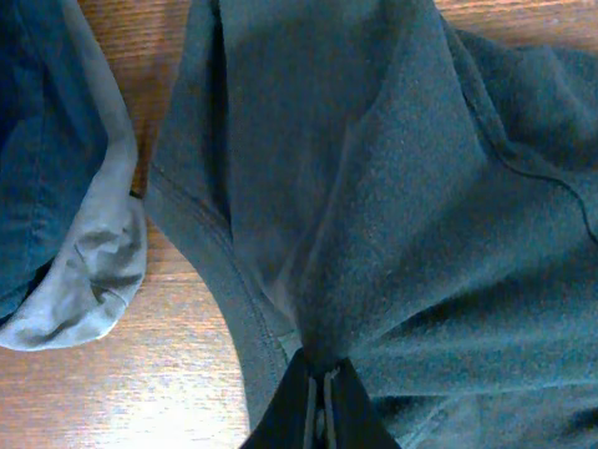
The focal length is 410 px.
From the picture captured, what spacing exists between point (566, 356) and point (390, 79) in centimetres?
13.9

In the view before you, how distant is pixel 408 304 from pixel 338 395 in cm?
9.0

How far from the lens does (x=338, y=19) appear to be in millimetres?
157

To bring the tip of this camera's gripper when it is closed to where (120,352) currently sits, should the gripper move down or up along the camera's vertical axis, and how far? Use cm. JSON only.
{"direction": "down", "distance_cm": 3.0}

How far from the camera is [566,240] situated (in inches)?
6.34

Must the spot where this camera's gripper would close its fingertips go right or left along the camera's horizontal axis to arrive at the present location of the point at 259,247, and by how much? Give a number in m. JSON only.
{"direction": "left", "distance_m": 0.021}

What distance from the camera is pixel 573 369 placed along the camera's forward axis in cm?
16.7

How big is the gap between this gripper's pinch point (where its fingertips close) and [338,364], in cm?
1.5

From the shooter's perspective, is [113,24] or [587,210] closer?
[587,210]

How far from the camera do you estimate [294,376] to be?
0.077m

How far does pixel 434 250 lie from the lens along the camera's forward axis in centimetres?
15.5

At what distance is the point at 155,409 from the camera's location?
0.209 metres

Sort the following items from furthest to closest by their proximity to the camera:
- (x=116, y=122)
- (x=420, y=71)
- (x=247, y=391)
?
1. (x=247, y=391)
2. (x=116, y=122)
3. (x=420, y=71)

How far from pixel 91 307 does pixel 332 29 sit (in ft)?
0.482

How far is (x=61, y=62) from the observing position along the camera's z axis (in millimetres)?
147

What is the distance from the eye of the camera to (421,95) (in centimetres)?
15.0

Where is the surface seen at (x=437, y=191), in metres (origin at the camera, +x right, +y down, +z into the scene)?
(0.055, -0.013, 0.156)

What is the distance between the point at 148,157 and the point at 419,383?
156 mm

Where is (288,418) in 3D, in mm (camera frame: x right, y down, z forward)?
(-2, 30, 63)

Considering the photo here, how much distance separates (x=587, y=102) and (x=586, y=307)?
3.33 inches

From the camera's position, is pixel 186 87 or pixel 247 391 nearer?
pixel 186 87

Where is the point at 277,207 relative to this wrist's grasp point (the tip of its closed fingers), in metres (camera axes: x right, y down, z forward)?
(-0.014, -0.041, 0.069)

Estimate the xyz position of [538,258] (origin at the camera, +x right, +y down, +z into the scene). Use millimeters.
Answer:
(100, 14, 162)

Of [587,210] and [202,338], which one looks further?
[202,338]

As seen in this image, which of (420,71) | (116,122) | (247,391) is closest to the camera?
(420,71)

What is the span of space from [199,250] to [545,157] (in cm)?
15.2

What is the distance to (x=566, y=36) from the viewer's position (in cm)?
15.8
